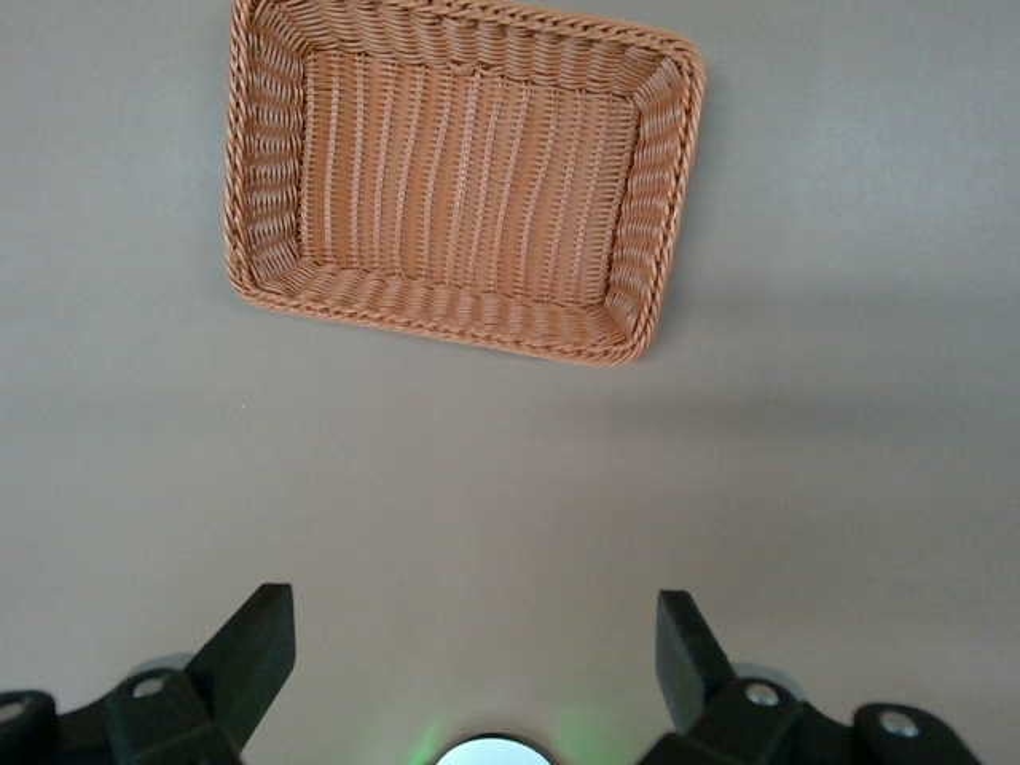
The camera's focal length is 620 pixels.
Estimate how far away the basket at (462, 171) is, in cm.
46.0
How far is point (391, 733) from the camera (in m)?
0.651
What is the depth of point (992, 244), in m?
0.511
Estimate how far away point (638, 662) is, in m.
0.619
